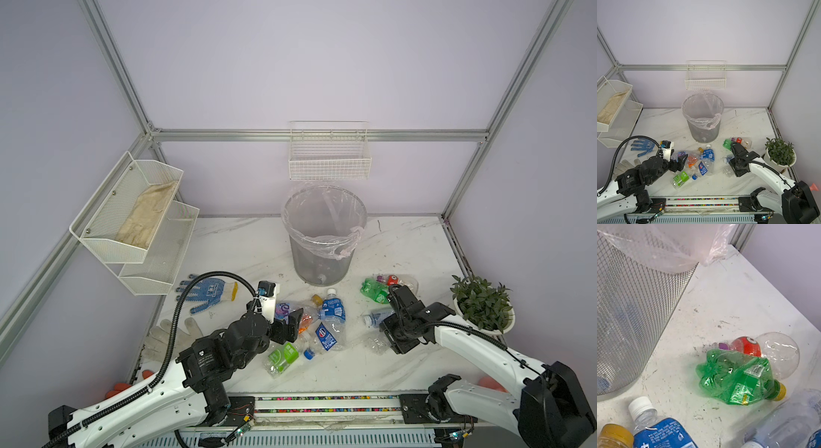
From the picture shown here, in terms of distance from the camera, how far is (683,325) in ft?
1.830

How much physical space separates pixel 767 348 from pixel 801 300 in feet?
1.207

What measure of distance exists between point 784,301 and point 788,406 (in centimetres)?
36.7

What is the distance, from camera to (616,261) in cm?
22.7

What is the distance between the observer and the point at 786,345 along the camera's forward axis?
1.744 ft

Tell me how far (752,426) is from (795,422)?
2.32 inches

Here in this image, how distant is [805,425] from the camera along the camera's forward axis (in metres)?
0.432

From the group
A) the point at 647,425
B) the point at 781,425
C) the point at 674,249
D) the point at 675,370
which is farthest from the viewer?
the point at 675,370

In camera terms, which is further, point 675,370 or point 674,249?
point 675,370

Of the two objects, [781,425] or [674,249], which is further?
[781,425]

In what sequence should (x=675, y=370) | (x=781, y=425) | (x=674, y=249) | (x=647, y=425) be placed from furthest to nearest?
(x=675, y=370)
(x=781, y=425)
(x=647, y=425)
(x=674, y=249)

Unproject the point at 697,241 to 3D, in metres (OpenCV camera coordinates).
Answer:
(-0.011, -0.064, 0.232)

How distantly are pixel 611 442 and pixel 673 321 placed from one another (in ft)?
0.988

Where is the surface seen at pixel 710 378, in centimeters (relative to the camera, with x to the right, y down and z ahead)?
(-0.1, 5.8, 42.2)

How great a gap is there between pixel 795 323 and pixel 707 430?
15.49 inches

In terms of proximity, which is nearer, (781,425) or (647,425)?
(647,425)

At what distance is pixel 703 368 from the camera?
1.409ft

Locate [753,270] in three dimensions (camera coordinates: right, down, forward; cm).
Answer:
(10.0, -15.2, 83.7)

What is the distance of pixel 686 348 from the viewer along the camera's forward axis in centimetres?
51.6

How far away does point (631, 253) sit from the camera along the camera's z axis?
0.225m

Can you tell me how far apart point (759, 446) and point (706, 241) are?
0.253m

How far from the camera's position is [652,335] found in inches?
13.02

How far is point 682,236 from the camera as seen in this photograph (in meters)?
0.224
